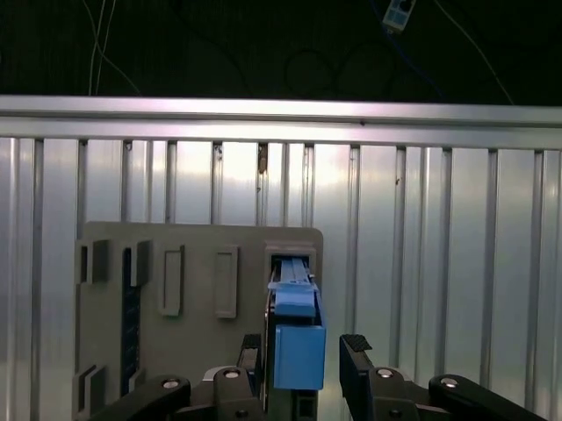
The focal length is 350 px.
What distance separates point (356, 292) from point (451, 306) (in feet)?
0.28

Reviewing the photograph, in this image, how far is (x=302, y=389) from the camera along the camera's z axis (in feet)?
0.48

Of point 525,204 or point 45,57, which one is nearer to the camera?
point 525,204

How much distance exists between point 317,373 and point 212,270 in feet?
0.55

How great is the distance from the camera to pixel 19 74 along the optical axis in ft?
3.84

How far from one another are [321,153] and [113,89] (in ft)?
3.63

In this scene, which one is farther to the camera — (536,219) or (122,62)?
(122,62)

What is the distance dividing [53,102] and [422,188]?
335 mm

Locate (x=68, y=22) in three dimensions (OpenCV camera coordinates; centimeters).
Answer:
(-71.0, -64.8, 116.1)

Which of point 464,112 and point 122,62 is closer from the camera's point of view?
point 464,112

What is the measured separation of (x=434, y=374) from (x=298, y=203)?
0.631 ft

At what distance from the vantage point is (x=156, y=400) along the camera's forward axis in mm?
97

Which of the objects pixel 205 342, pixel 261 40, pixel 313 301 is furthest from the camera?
pixel 261 40

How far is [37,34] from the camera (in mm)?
1166

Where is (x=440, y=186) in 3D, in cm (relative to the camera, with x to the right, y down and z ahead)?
(14.1, -2.4, 30.2)

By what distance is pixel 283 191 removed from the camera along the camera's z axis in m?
0.30

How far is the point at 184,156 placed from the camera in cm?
30.5

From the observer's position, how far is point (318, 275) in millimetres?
296

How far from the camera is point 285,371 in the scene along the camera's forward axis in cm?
14.4

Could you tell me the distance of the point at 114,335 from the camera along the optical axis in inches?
11.78

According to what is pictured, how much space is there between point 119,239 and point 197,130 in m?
0.12

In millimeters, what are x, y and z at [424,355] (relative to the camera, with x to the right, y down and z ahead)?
(128, 124, 304)

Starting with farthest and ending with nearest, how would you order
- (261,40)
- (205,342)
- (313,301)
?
(261,40) → (205,342) → (313,301)
